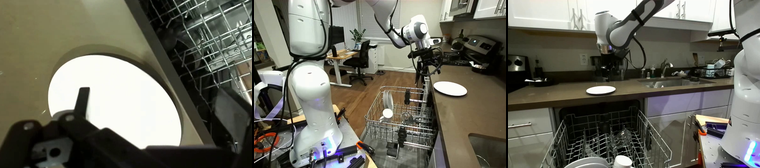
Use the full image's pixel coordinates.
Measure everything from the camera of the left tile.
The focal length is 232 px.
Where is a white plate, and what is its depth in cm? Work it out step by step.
Pixel: (126, 98)
Opposite edges: (53, 75), (180, 122)
Size in pixels = √((180 - 53)² + (122 - 75)²) = 135 px
True size ≈ 18.7 cm
Depth = focal length × true size / size in pixels = 232 × 18.7 / 135 = 32.1 cm
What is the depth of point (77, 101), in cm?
13.4
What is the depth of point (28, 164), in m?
0.086
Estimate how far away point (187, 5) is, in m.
0.551
